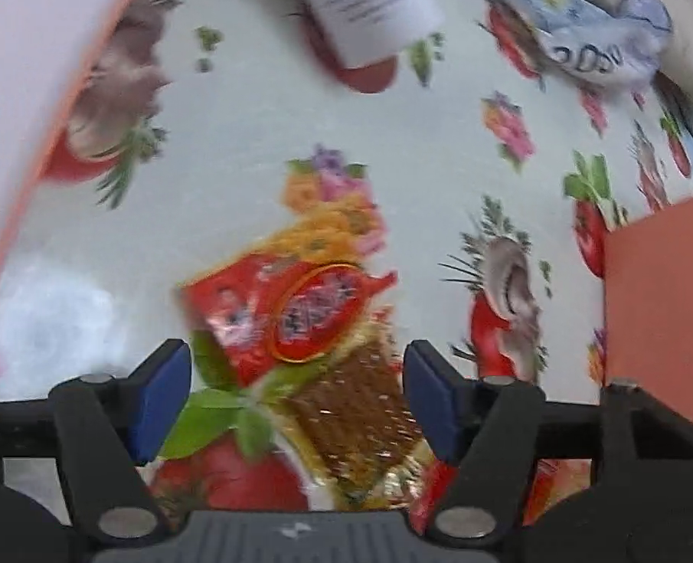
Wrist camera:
Of the spot at (56, 299) and the sheet at (415, 166), the shallower in depth is the spot at (56, 299).
From where the picture was taken, the spot at (606, 121) is about 20.4 inches away.
The image puts the small red packet at (285, 319) at a depth of 8.7 inches.
The camera is separated from the spot at (31, 86) by 7.0 inches.
